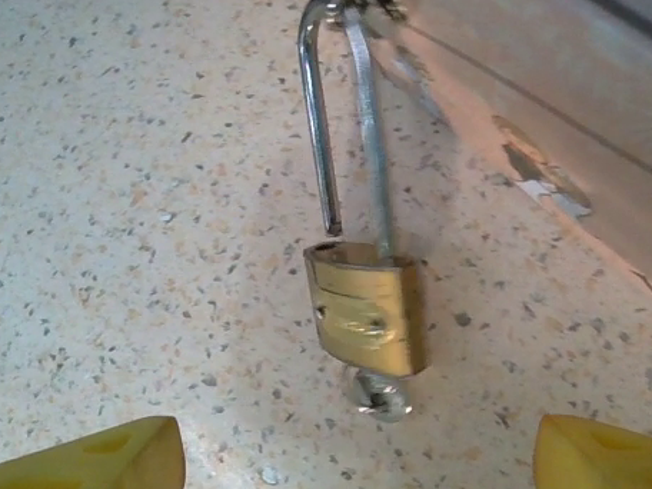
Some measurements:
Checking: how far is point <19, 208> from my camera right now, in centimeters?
19.9 cm.
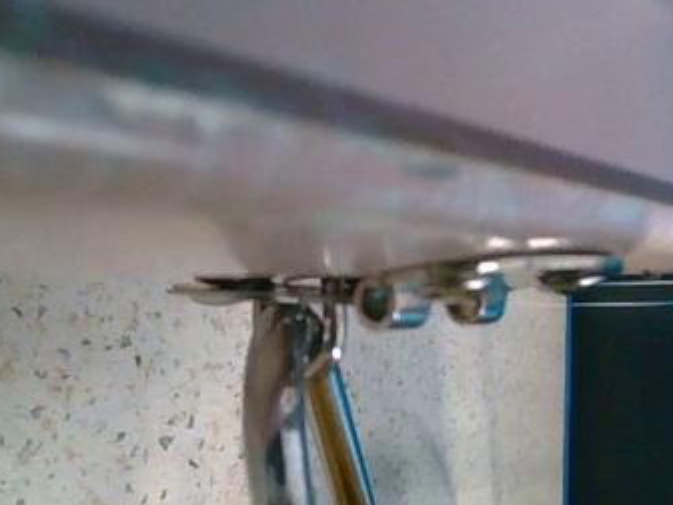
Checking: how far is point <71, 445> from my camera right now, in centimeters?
15.3 cm.
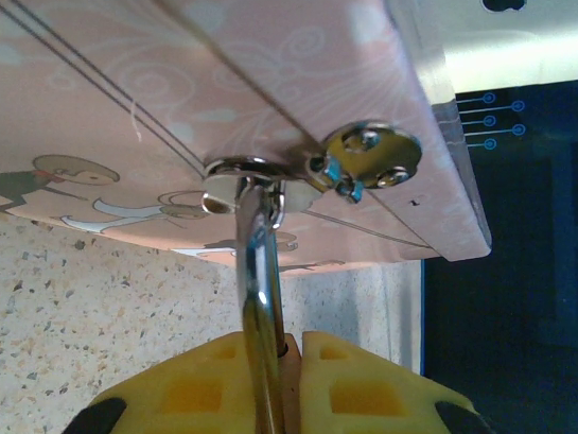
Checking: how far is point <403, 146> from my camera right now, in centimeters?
6.1 cm.
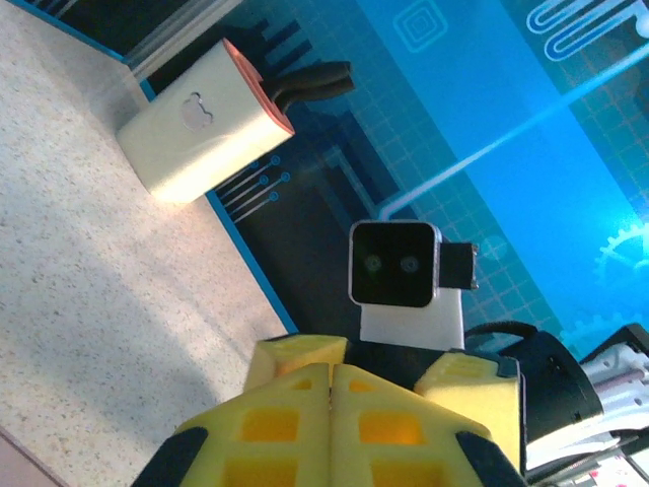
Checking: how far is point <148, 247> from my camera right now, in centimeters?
47.4 cm.
